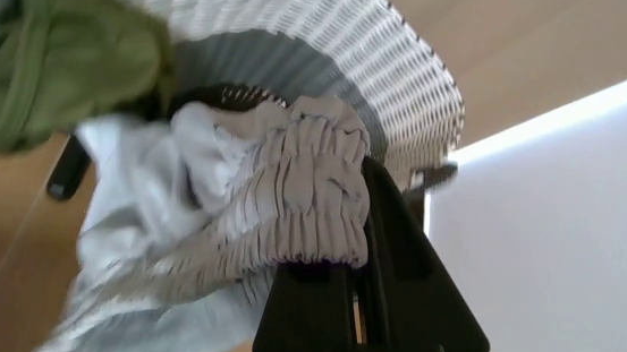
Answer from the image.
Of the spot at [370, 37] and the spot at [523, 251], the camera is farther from the spot at [523, 251].
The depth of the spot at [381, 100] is 659 millimeters.
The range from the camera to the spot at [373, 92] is 660 millimeters.
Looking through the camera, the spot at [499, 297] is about 727 millimeters away.
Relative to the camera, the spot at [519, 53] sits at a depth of 674 millimeters.
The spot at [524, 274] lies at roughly 700 millimeters from the camera.
